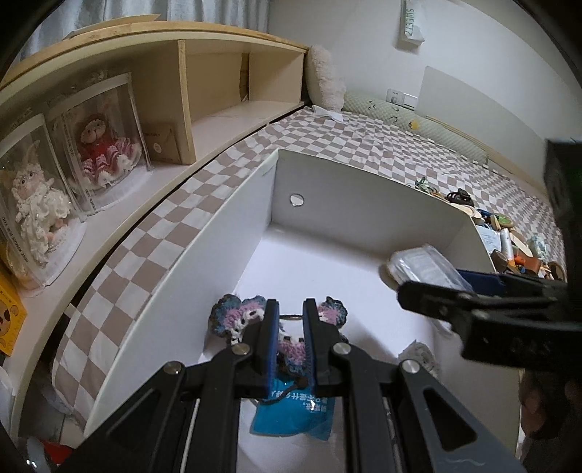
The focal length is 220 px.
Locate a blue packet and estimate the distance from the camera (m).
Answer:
(291,411), 0.150 m

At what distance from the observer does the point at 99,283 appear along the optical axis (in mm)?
210

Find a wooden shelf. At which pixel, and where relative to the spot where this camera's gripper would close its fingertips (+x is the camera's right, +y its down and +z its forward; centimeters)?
[131, 189], offset (-28.0, -14.2, 18.7)

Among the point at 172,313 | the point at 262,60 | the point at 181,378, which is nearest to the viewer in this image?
the point at 181,378

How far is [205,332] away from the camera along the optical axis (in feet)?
0.600

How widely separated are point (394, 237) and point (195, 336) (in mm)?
261

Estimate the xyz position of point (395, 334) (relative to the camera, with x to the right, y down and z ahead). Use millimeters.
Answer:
(122, 98, 223)

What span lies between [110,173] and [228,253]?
0.992 ft

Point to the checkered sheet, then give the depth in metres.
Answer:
[382,146], 0.667 metres

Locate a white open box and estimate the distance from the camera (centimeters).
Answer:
(364, 189), 24.9 centimeters

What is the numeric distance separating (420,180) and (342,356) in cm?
59.3

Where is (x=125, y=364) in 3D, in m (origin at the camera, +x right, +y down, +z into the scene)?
(-0.081, 0.057, 0.078)

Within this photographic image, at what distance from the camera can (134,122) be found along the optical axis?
27.9cm

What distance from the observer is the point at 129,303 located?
20.5 centimetres

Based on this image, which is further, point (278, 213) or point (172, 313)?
point (278, 213)

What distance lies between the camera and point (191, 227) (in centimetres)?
30.0

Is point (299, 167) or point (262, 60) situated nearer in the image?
point (299, 167)

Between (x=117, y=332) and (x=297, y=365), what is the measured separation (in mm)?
195

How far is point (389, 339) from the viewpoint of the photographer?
219 mm

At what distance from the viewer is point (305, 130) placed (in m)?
0.635

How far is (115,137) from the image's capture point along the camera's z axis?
0.280m
